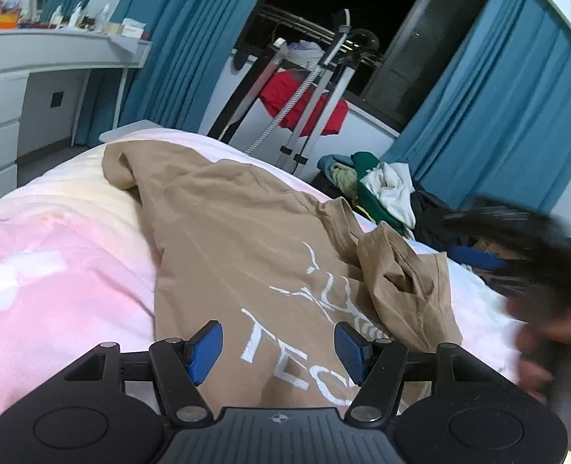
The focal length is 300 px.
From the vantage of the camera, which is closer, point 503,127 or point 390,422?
point 390,422

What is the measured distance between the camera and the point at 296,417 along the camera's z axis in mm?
57

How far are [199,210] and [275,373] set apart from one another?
20.8cm

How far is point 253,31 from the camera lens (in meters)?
1.818

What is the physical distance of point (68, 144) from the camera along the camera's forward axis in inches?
69.28

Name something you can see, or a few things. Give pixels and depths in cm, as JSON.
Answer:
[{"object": "bed", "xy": [38, 265], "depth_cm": 17.8}, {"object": "tan T-shirt", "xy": [237, 233], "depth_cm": 34.2}]

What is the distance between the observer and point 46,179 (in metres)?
0.292

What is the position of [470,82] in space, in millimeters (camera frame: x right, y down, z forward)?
(1203, -1012, 1531)

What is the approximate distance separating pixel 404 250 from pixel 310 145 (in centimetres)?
91.7

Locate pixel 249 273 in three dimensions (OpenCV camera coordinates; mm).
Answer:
(-36, 42, 305)

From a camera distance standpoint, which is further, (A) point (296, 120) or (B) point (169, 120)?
(B) point (169, 120)

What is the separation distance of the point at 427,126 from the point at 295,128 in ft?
2.940

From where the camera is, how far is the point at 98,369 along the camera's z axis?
0.076 metres

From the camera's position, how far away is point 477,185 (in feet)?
6.036

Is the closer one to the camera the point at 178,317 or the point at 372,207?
the point at 178,317

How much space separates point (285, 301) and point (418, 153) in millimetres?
1809

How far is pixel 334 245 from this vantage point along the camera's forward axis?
1.483ft

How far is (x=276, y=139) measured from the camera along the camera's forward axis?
1674 millimetres
